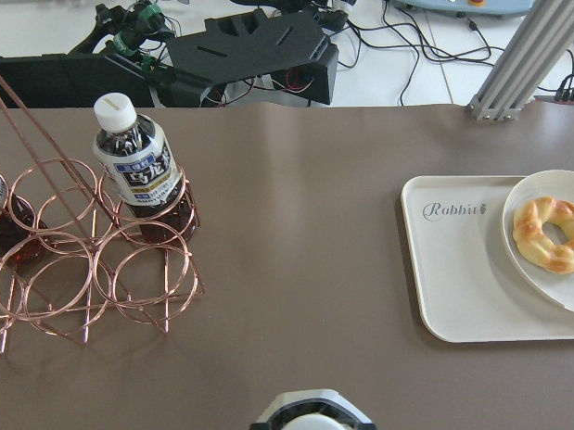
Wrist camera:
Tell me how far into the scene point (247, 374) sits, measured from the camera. 46.1 cm
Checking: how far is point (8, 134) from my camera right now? 59.3 cm
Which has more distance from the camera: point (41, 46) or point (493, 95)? point (41, 46)
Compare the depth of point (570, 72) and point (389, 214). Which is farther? point (570, 72)
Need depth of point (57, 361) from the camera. 45.6 cm
